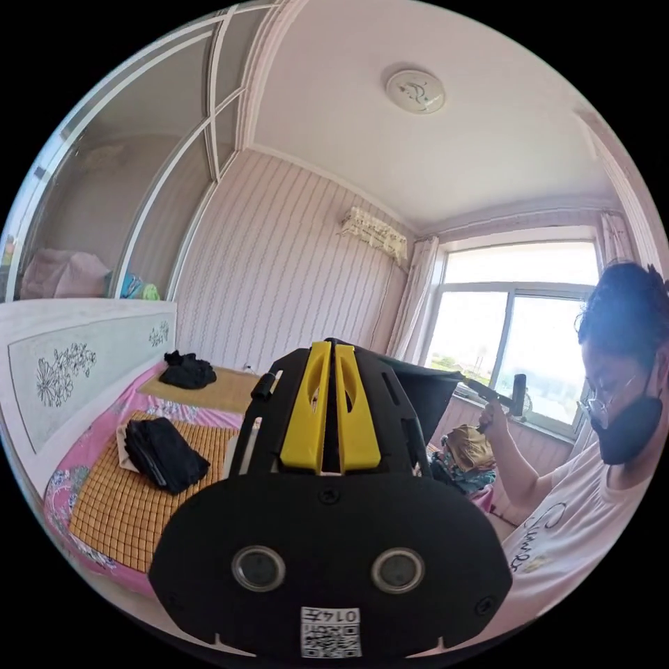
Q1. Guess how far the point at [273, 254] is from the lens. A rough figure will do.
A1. 2.1 m

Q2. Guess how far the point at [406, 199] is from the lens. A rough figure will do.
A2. 2.3 m

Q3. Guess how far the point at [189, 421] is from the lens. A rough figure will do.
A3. 0.9 m

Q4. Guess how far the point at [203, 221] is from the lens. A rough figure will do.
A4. 1.6 m

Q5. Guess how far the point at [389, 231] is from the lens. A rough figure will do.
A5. 2.5 m

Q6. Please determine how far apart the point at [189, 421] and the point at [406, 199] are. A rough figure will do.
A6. 3.5 m

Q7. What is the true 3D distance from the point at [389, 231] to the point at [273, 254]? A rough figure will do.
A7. 1.7 m

